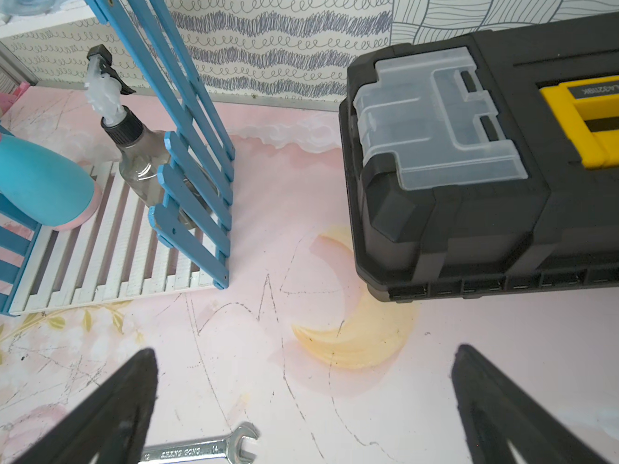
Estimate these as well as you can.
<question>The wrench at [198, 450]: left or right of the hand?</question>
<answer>left</answer>
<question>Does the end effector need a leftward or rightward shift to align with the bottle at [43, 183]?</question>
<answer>left</answer>
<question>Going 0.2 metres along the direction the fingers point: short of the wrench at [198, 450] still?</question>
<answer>no</answer>
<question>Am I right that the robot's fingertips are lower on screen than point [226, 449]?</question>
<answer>no</answer>
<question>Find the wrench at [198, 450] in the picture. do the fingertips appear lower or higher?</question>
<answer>higher</answer>
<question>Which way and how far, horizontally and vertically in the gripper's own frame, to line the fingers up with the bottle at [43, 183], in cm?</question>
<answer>left: 32.3 / down: 8.1</answer>
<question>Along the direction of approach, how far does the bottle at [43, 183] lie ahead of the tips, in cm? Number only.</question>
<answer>28.3</answer>
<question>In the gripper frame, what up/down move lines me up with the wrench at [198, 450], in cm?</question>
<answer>down: 26.3</answer>
